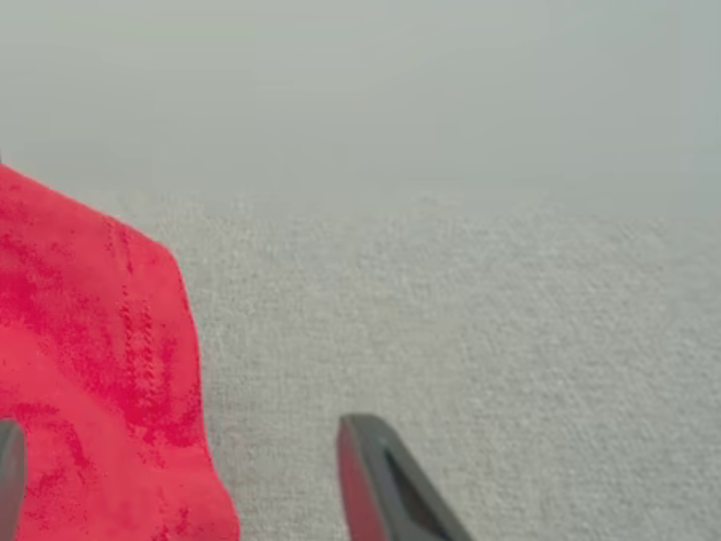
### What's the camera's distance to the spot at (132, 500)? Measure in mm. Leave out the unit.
149

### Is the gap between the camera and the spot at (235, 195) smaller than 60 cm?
yep

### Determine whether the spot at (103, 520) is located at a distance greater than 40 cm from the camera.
nope

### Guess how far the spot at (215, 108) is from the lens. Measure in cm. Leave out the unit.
67.9

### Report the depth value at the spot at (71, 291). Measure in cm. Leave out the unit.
18.2

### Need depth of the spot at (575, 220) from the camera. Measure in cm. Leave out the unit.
38.7

